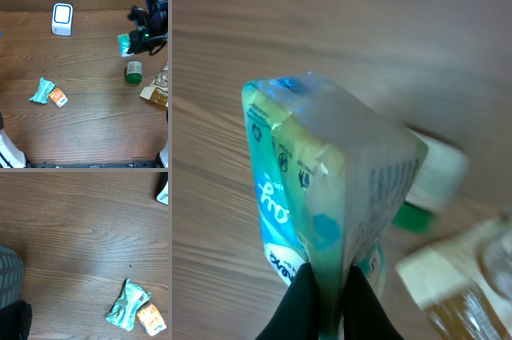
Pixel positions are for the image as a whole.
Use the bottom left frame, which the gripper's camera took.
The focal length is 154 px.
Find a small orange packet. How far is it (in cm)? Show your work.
Location: (151, 318)
Edge pixels: (142, 325), (160, 314)
Span in the image = √((160 - 142)² + (325 - 314)²) = 21 px
Actual span ≈ 5.6 cm
Distance from the camera = focal length × actual span / span in the image = 154 × 5.6 / 21 = 41.1 cm
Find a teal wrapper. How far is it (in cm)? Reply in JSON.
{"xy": [127, 304], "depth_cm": 39.2}
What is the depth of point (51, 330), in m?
0.396
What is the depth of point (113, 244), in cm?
41.8
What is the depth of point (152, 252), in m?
0.433
